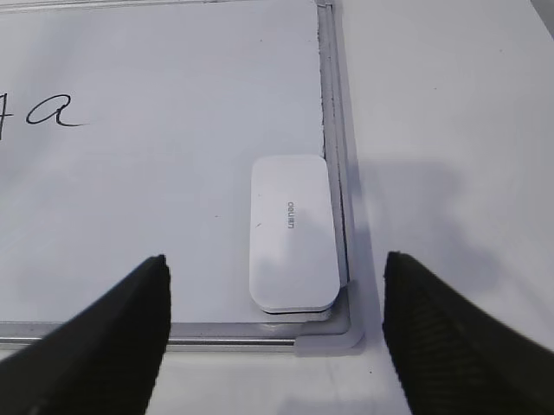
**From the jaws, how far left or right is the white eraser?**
Right 1.7 centimeters.

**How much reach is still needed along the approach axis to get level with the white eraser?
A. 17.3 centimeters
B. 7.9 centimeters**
A

